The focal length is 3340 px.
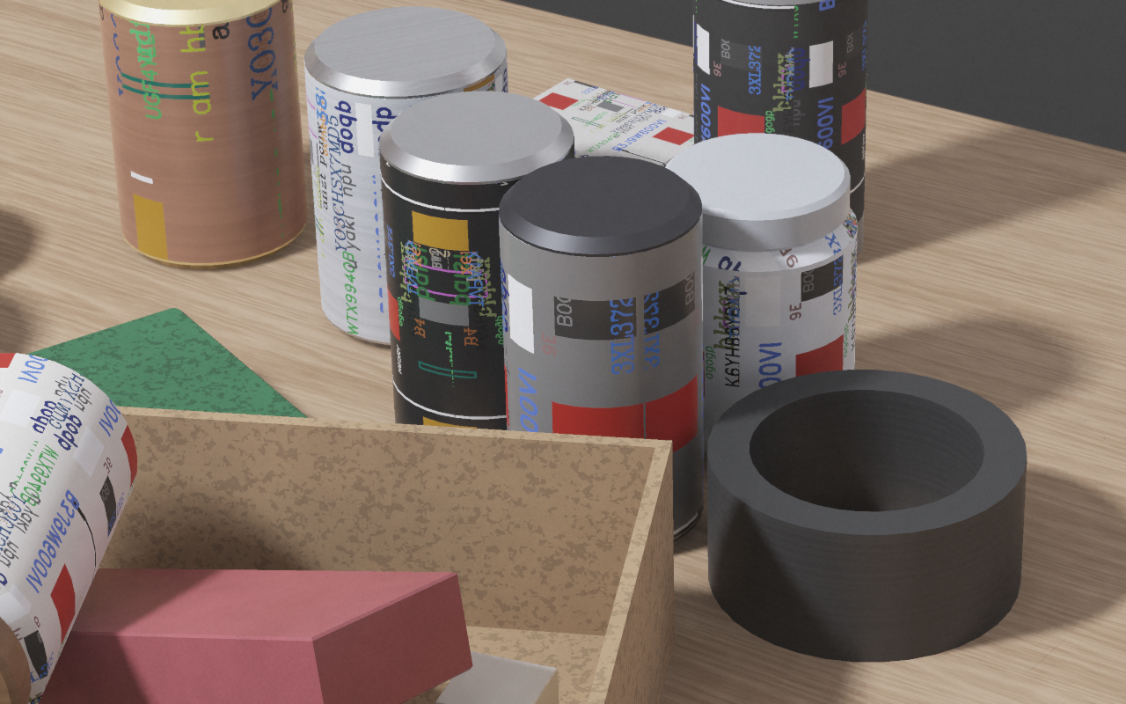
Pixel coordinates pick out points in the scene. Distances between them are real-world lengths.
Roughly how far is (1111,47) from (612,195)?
2223mm

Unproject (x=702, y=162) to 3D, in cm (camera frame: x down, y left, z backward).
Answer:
(-6.5, -4.8, -115.1)

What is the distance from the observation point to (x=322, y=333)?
4.128 feet

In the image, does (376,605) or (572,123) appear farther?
(572,123)

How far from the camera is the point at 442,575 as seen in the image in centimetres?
97.8

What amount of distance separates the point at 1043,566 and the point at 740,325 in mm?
130

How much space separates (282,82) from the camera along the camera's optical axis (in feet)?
4.208

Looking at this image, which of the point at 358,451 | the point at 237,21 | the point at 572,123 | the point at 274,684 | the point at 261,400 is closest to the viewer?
the point at 274,684

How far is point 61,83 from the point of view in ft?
4.786

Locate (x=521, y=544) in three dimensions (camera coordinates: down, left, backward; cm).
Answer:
(6.1, 1.3, -106.2)

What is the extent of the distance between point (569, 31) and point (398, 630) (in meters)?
0.582

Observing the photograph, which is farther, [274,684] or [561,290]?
[561,290]

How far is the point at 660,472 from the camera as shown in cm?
102.3

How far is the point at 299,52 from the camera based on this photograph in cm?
148.1

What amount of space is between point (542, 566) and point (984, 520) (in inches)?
5.54

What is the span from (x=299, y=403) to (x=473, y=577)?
166mm

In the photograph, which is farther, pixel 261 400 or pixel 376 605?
pixel 261 400

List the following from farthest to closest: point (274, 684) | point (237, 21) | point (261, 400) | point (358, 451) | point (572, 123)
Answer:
point (572, 123) → point (237, 21) → point (261, 400) → point (358, 451) → point (274, 684)

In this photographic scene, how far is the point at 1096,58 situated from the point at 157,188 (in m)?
2.048

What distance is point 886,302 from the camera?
126.8 cm

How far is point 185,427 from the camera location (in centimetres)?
106.0

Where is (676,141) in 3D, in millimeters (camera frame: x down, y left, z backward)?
(-84, -45, -1330)

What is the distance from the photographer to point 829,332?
114.6 cm
